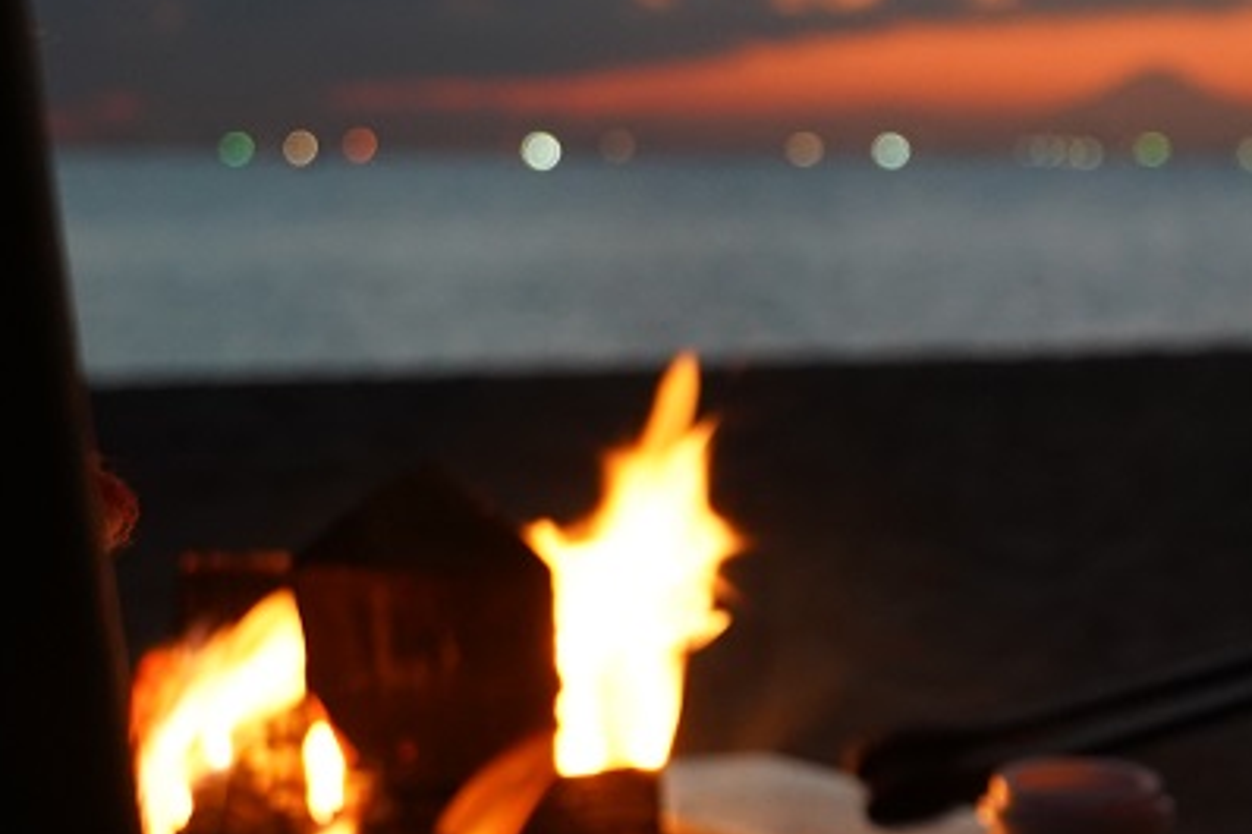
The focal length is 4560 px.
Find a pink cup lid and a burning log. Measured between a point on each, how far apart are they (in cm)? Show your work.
Pink cup lid: at (1080, 804), depth ~ 197.0 cm
Burning log: at (426, 637), depth ~ 221.2 cm
Gap across the image ~ 32.1 cm
Depth gap = 221.2 - 197.0 = 24.2 cm
Straight-line distance = sqrt(gap across the image**2 + depth gap**2) = sqrt(32.1**2 + 24.2**2) = 40.2 cm
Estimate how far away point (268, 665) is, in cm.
223.6
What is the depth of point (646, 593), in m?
2.39
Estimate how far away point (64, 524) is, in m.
1.16
